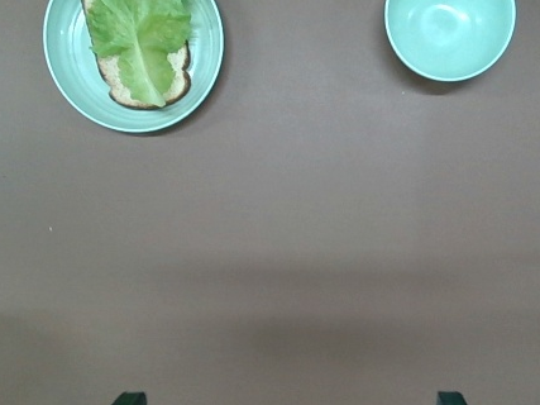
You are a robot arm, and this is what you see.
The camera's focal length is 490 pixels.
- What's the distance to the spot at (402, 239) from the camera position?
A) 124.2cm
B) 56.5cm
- B
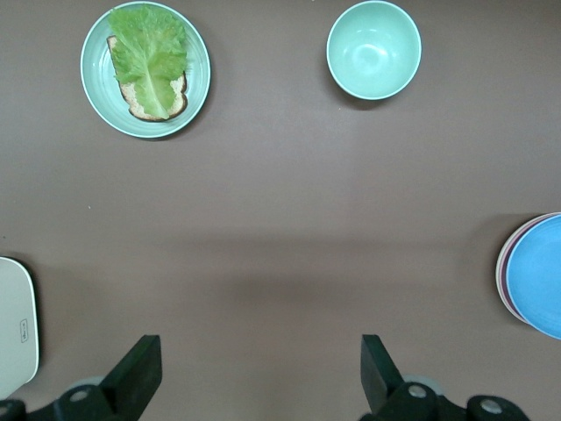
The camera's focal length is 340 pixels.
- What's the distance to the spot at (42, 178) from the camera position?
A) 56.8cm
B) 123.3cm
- A
